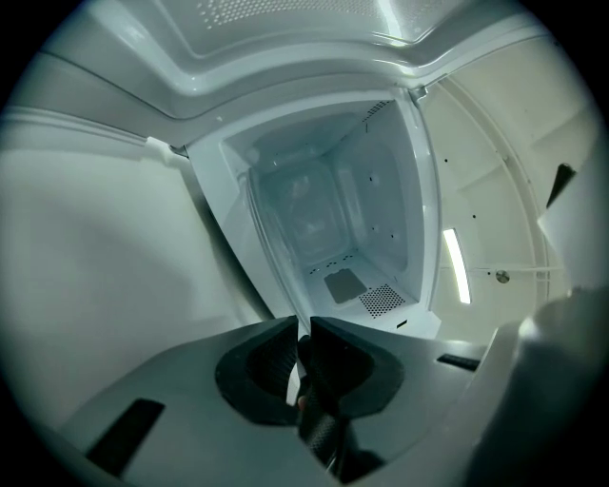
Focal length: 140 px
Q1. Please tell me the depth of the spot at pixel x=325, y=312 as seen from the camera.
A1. It's 24.6 cm away.

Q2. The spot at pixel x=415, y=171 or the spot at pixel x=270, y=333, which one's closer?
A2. The spot at pixel x=270, y=333 is nearer.

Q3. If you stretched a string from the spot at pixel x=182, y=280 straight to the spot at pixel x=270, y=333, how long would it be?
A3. Just about 6.5 cm.

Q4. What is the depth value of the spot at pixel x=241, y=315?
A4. Roughly 12.1 cm from the viewpoint.

